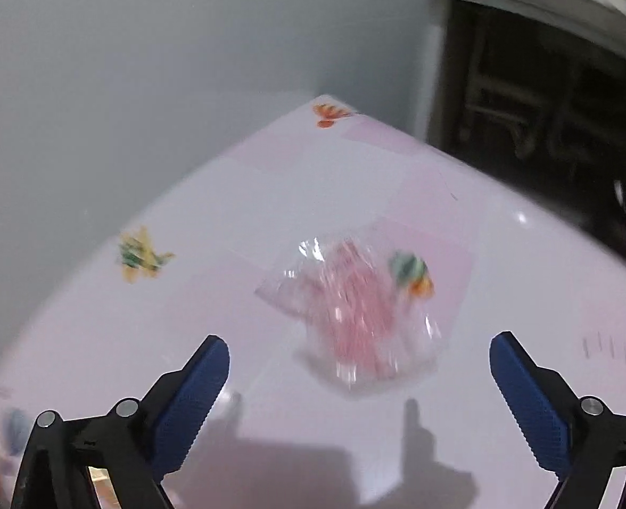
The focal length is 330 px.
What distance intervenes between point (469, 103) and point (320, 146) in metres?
1.16

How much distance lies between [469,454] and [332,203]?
0.716ft

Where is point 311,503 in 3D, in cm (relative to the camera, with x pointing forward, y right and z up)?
(12.8, -0.6, -12.2)

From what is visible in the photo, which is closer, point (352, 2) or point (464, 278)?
point (464, 278)

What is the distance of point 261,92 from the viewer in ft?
1.34

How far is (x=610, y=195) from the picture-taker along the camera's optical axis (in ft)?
2.17

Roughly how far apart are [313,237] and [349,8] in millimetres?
455

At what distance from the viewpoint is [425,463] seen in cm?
13.8

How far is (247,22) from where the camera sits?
0.32 metres

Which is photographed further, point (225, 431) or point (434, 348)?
point (434, 348)

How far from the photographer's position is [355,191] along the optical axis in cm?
29.1

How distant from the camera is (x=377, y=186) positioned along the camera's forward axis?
0.29m

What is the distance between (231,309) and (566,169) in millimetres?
1298

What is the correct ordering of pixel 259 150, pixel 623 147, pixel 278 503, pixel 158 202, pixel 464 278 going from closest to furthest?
pixel 278 503, pixel 464 278, pixel 158 202, pixel 259 150, pixel 623 147

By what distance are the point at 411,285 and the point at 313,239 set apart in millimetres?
82

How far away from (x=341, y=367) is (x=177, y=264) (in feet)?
0.47

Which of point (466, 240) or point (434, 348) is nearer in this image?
point (434, 348)

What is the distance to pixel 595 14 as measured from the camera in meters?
0.39

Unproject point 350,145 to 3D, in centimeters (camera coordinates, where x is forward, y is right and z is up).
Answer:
(34.9, 4.0, 12.1)

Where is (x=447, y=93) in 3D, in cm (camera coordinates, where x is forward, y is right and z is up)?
(96.0, 44.4, 55.7)

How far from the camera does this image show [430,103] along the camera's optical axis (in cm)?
89.1

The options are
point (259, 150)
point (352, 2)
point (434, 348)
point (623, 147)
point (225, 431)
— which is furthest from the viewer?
point (623, 147)

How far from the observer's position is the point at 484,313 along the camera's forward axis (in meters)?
0.20
